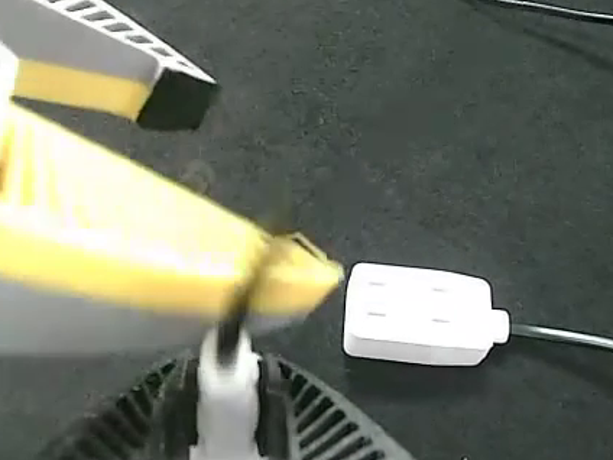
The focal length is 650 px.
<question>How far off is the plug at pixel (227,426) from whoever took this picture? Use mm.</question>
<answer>115</answer>
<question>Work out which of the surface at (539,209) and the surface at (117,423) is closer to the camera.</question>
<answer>surface at (117,423)</answer>
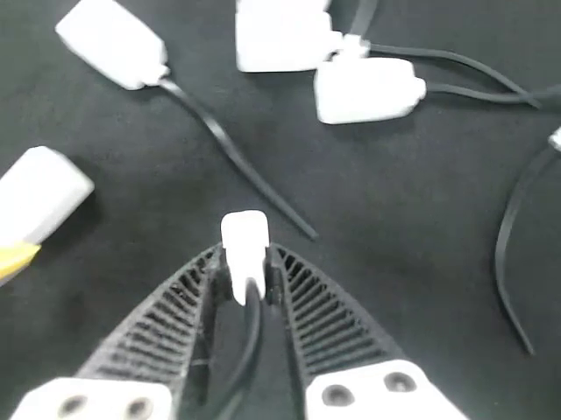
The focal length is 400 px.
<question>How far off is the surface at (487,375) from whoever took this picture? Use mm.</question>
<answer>205</answer>
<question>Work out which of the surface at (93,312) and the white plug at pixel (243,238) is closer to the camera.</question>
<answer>white plug at pixel (243,238)</answer>
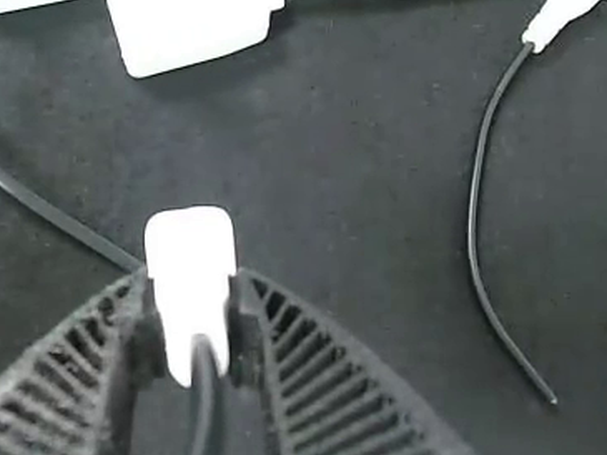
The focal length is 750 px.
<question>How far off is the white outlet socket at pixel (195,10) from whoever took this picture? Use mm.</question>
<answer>235</answer>
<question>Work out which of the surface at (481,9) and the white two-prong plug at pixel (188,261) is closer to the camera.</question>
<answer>white two-prong plug at pixel (188,261)</answer>
